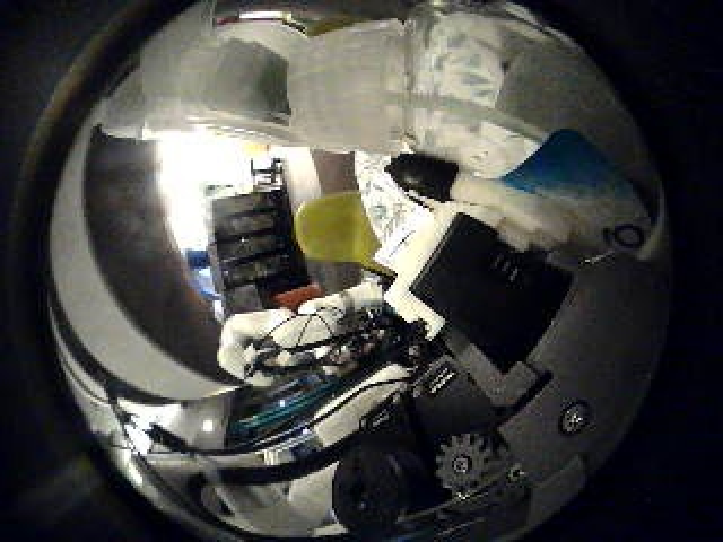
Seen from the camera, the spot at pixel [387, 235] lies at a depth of 0.5 m.
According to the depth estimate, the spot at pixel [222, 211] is 2.7 m from the camera.
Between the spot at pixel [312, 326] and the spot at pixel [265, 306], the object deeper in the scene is the spot at pixel [265, 306].
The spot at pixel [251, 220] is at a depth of 3.1 m.
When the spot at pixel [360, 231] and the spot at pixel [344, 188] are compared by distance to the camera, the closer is the spot at pixel [360, 231].
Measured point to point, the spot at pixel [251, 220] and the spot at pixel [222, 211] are 0.6 m apart.
